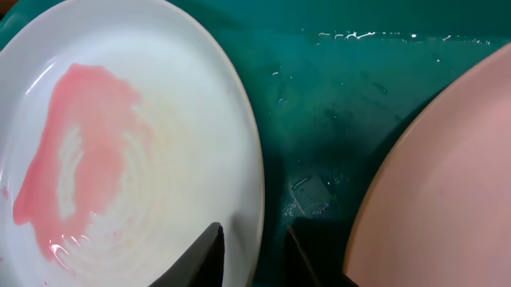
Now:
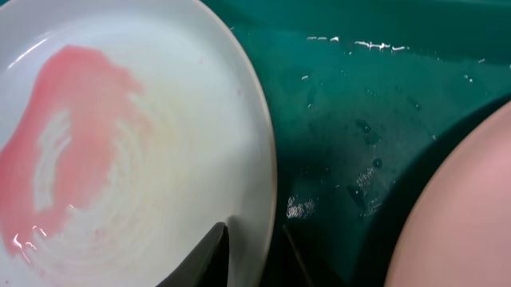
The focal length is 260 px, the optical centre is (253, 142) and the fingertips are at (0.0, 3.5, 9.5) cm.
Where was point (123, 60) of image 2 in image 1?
[122, 72]
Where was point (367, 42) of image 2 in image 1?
[332, 32]
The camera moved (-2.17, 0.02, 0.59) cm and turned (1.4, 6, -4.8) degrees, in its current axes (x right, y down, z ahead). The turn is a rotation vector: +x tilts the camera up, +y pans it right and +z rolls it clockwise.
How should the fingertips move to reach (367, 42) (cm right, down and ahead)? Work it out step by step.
In image 1: (332, 32)
Lens distortion: small
With the camera's turn undone = (332, 32) rotated by (-1.4, -6, 4.8) degrees = (311, 48)
Disparity in x = 311 - 367 = -56 px
Pixels from centre = 311 - 253 = 58 px
Depth = (focal length × move right - pixels from centre × move ahead) / disparity = (260 × (-2.17) - 58 × 0.59) / (-56) = (-564.2 - 34.22) / (-56) = -598.42 / (-56) = 10.7 cm
Right of the camera = (x - centre x) × depth / focal length = (367 - 253) × 10.7 / 260 = 4.7 cm
Down from the camera = (y - centre y) × depth / focal length = (42 - 142) × 10.7 / 260 = -4.1 cm
From the fingertips = (right, down, depth) - fingertips = (4.7, -4.1, 10.7) - (0.0, 3.5, 9.5) = (4.7, -7.6, 1.2) cm
Between the fingers? no
